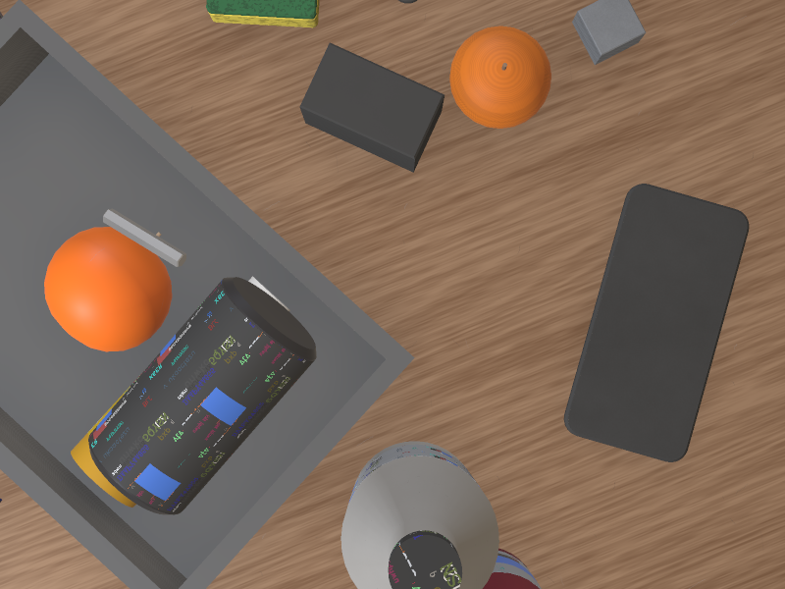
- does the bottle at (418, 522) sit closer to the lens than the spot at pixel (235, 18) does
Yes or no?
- Yes.
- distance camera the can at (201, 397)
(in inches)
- 31.1 inches.
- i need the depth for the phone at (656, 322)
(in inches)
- 35.8 inches.
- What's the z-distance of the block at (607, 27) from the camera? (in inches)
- 35.2 inches.
